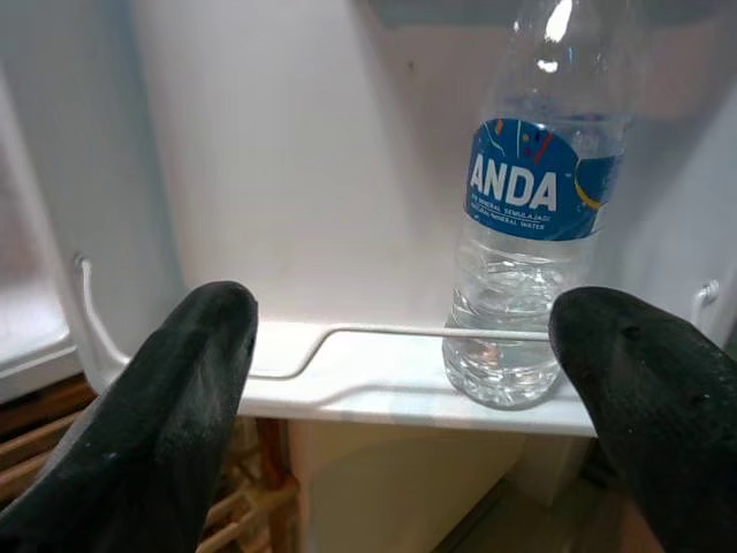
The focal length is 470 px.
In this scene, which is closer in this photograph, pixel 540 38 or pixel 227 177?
pixel 540 38

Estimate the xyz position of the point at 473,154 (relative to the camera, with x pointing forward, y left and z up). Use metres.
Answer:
(0.196, -0.044, 0.049)

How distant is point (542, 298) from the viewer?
0.679 ft

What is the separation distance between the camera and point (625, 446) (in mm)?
77

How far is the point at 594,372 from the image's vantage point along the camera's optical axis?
0.278 feet

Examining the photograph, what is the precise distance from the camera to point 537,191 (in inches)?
7.01

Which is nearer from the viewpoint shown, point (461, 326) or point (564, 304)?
point (564, 304)

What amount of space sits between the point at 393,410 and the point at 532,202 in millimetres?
119

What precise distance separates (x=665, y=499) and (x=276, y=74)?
217 mm

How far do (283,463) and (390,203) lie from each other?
33.0 cm

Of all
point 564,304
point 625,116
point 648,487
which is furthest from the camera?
point 625,116

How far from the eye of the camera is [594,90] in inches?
6.72

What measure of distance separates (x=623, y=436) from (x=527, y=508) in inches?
36.27

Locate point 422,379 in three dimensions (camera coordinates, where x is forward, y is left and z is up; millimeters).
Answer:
(246, -28, -57)

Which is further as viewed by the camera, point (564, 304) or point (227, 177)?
point (227, 177)

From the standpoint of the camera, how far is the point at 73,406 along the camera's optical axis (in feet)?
1.180

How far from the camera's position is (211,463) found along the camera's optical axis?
0.072m

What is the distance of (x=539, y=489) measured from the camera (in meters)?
0.863

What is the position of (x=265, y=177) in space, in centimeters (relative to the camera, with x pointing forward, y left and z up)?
(24.5, 5.4, 4.9)

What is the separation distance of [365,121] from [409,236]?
62 mm

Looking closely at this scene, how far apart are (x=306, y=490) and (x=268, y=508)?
1.87 inches

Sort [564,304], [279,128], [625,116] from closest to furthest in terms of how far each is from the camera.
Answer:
[564,304] → [625,116] → [279,128]

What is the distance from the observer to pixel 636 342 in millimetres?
74
